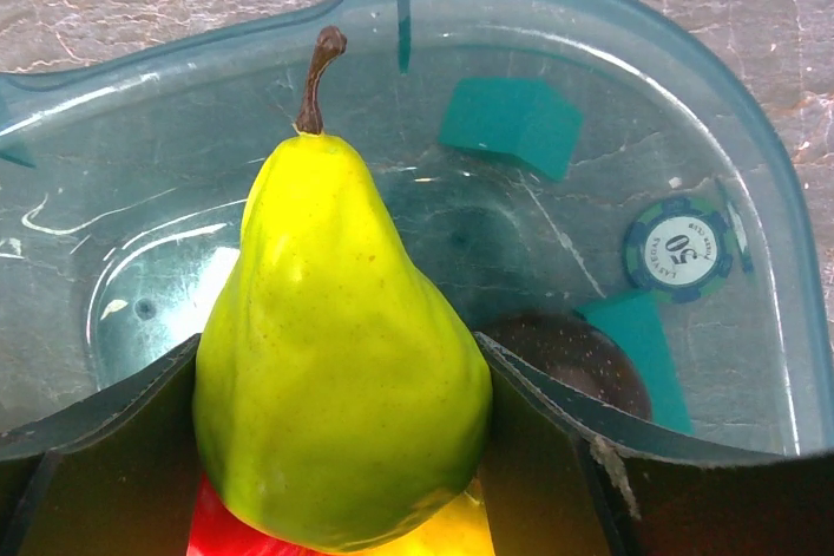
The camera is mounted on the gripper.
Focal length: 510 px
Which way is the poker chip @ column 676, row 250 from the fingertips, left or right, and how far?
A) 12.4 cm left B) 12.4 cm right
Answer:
B
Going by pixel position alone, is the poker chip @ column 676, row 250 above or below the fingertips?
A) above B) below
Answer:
A
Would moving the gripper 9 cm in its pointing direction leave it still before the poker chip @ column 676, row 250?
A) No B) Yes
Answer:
A
